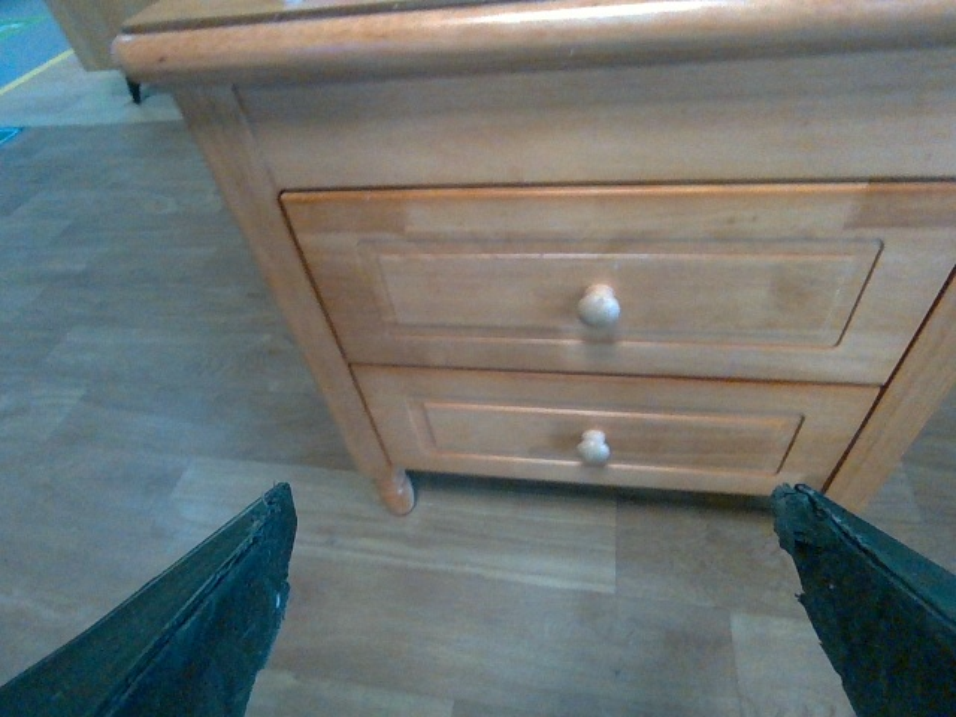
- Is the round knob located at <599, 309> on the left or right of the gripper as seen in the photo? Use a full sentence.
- Measured against the claw, the round knob located at <599, 309> lies right.
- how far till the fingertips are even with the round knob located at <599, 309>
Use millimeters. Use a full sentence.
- The fingertips would draw even with the round knob located at <599, 309> after a forward move of 251 millimeters.
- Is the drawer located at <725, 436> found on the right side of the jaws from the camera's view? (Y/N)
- Y
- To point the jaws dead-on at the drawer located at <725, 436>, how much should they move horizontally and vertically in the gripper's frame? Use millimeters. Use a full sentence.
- The alignment correction needed for the drawer located at <725, 436> in the tool frame is 182 millimeters right and 208 millimeters down.
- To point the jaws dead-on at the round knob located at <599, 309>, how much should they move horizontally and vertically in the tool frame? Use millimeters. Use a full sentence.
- The in-plane displacement from the gripper axis to the round knob located at <599, 309> amounts to 64 millimeters right and 81 millimeters down.
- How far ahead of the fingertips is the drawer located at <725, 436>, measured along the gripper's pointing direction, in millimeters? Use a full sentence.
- Along where the gripper points, the separation between its tips and the drawer located at <725, 436> is 295 millimeters.
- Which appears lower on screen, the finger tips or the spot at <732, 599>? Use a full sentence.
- The spot at <732, 599> is lower in the picture.
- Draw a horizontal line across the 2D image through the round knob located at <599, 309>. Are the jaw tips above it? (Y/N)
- N.
